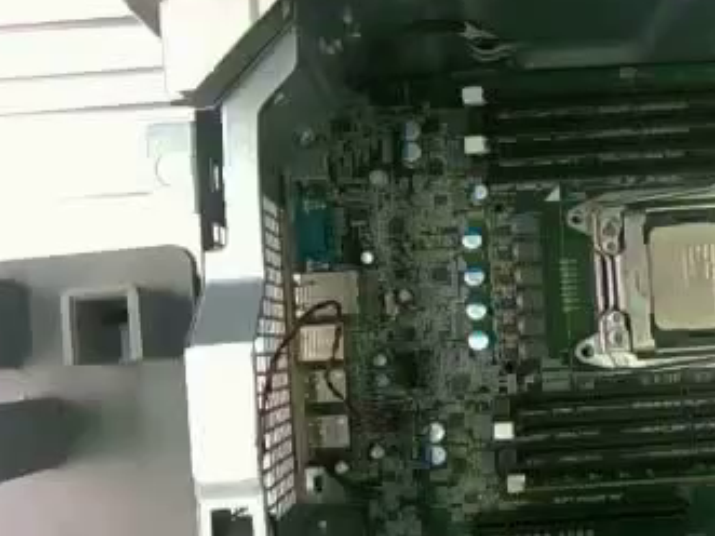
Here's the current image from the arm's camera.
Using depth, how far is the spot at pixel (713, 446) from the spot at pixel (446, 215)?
147 mm
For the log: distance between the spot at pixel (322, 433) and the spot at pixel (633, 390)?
128 mm
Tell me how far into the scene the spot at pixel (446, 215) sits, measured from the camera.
358 mm
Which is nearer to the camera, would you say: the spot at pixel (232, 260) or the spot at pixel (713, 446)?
the spot at pixel (232, 260)
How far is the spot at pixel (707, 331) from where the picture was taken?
337 mm
